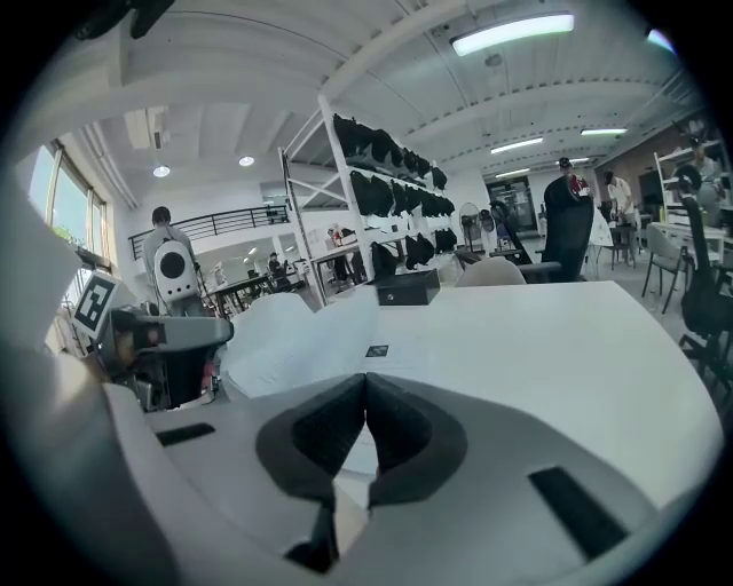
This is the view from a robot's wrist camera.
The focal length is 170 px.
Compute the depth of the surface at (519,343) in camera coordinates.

22.1 centimeters.

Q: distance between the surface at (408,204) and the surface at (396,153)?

I get 44.3 centimeters.

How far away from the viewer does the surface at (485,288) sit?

Close to 46.8 centimeters.

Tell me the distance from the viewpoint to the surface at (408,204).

The camera is 120.9 centimeters from the surface at (408,204).

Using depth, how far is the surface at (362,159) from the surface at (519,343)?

About 129.6 centimeters apart.

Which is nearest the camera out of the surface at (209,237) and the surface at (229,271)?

The surface at (229,271), by the look of it.

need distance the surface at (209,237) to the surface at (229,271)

Close to 477.1 centimeters.

